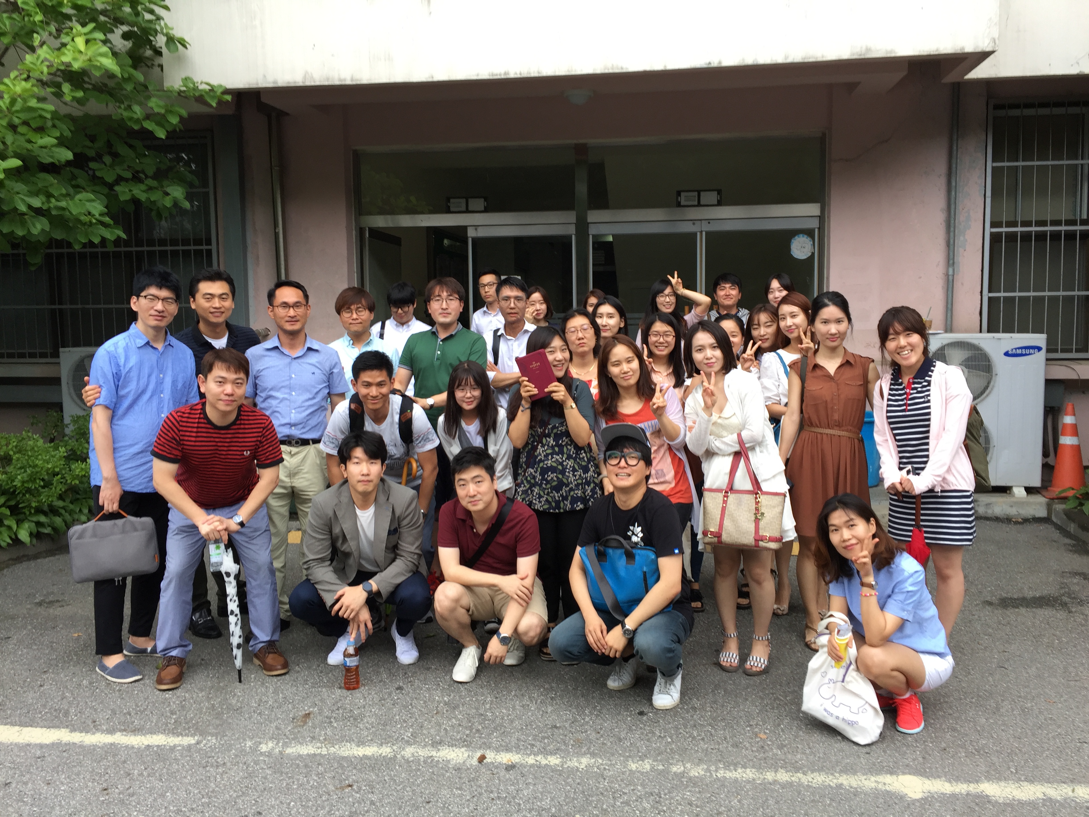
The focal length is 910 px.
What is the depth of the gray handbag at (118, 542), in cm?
390.0
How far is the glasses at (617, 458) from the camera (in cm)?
364.5
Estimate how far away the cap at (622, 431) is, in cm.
360.0
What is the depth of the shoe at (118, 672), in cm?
399.8
